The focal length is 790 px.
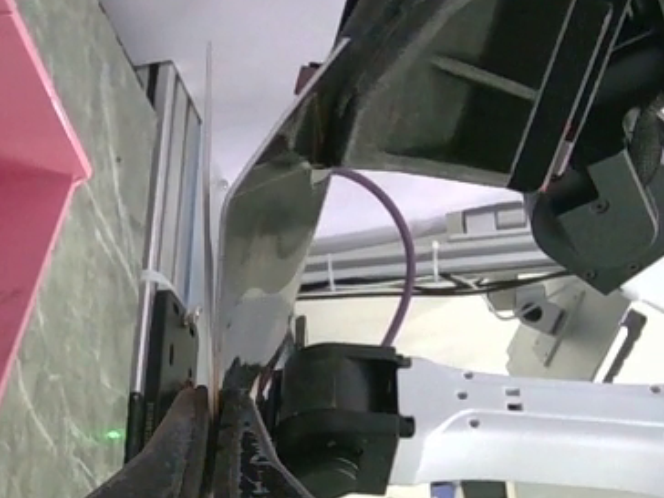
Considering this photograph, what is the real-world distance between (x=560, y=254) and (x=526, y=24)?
0.15 meters

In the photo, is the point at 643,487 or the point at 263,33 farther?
the point at 263,33

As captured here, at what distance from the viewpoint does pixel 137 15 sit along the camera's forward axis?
570mm

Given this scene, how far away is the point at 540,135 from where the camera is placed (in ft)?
0.69

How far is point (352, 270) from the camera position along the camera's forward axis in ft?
2.70

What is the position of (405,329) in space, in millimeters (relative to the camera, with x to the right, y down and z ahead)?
(128, 145, 1416)

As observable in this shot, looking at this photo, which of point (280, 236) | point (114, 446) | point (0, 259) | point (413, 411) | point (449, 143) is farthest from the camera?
point (413, 411)

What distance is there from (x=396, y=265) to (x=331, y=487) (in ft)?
1.30

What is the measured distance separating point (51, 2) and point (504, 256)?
1.715 feet

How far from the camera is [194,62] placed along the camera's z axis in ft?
2.02

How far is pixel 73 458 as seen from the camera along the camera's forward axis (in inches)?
14.66

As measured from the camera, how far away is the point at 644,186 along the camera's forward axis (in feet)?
1.02

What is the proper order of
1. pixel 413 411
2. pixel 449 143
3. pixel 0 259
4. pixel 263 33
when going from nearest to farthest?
pixel 449 143
pixel 0 259
pixel 413 411
pixel 263 33

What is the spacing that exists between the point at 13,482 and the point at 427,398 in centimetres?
23.6

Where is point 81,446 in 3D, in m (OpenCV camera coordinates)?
(-0.127, 0.100, 0.383)

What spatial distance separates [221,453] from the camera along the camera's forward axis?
0.345 ft

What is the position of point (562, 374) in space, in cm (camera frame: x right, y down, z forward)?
(24.8, 13.8, 87.5)

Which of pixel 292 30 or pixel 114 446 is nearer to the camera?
pixel 114 446

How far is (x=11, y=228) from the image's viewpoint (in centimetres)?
23.5

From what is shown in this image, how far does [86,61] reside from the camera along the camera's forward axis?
0.45 m

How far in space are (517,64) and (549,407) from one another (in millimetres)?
302

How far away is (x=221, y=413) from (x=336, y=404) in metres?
0.33

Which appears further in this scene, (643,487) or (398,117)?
(643,487)
